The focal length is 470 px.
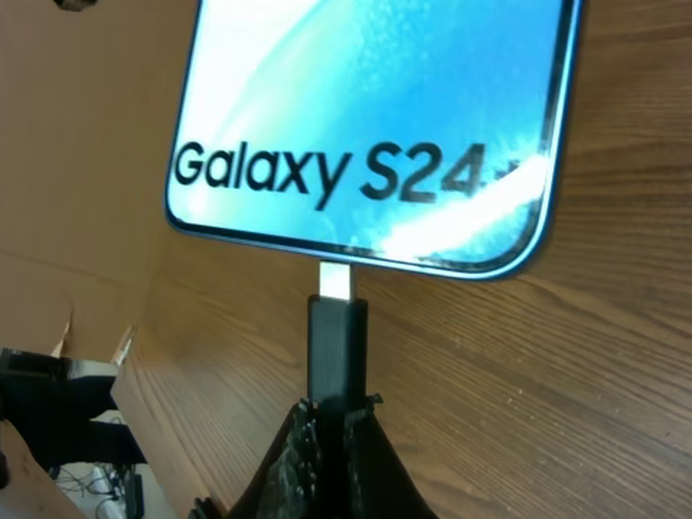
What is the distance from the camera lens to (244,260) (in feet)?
2.208

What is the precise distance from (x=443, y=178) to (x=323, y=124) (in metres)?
0.024

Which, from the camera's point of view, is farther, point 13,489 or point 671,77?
point 671,77

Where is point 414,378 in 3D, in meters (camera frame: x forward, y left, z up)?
(0.416, -0.061, -0.106)

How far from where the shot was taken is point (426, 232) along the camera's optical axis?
68 millimetres

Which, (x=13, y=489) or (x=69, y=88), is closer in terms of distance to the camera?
(x=13, y=489)

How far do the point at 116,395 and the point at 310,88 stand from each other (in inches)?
35.55

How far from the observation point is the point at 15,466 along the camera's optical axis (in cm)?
23.5

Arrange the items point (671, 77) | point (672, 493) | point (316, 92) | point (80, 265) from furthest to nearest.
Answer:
point (80, 265), point (671, 77), point (672, 493), point (316, 92)

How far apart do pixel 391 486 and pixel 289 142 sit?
0.186 feet

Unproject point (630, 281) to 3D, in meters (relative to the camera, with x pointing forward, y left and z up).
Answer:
(0.318, -0.195, -0.015)

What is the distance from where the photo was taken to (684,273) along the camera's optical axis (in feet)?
0.980

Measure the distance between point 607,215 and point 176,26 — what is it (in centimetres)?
76.3

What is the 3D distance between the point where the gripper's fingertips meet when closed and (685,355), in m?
0.284

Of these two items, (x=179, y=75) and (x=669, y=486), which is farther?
(x=179, y=75)

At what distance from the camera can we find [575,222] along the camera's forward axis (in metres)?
0.357

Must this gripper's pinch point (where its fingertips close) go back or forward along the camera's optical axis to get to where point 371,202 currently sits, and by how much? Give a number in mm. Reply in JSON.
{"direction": "back", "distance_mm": 22}

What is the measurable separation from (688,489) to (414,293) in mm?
242

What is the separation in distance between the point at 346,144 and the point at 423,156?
13mm

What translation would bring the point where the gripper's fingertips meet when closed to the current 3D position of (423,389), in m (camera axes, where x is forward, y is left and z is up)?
(0.312, -0.067, -0.079)

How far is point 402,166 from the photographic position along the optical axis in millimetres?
71

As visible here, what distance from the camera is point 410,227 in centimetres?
6.9

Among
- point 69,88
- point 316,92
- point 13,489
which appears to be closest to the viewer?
point 316,92

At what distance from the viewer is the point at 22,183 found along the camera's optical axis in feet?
2.347

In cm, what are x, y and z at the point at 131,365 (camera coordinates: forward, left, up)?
(83.1, 38.2, -18.9)

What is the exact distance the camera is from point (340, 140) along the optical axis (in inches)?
3.02

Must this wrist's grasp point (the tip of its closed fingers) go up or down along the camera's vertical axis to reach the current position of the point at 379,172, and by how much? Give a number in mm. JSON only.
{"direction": "up", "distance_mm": 48}
